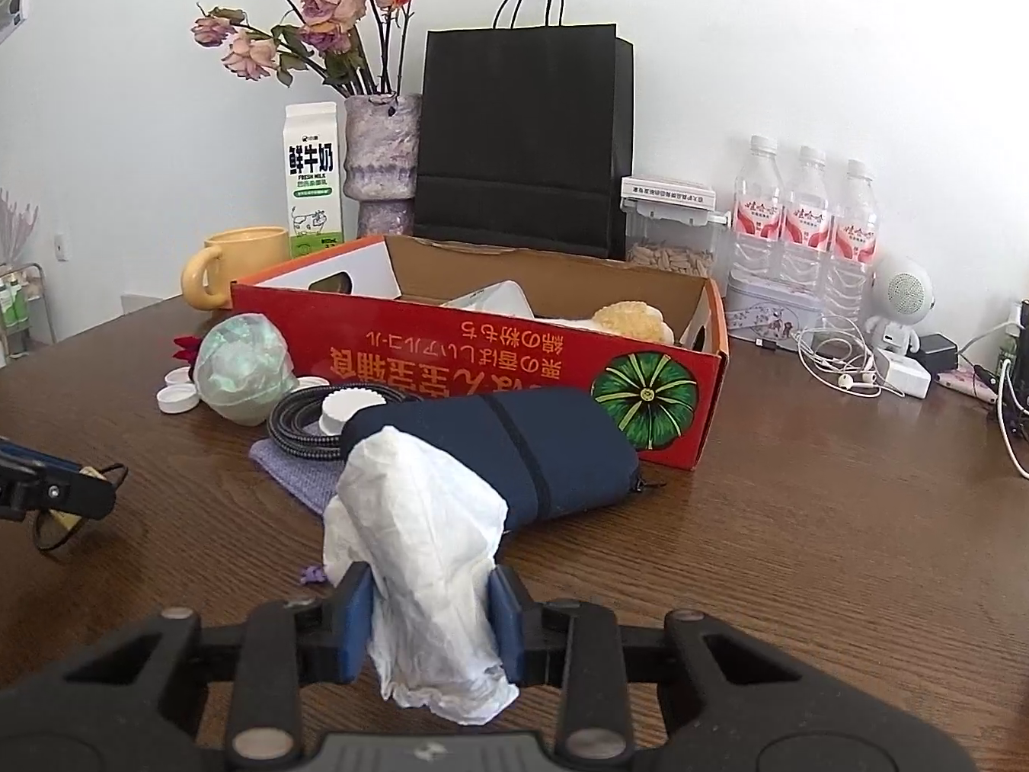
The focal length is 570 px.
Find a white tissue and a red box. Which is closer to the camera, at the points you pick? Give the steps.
White tissue: pixel (407, 510), depth ≈ 12.6 cm
Red box: pixel (356, 311), depth ≈ 34.0 cm
Depths: 12.6 < 34.0
Closer to the camera: white tissue
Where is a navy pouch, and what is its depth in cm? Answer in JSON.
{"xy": [551, 452], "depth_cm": 25.0}
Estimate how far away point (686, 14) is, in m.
0.496
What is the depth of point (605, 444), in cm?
26.5
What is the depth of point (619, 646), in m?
0.079
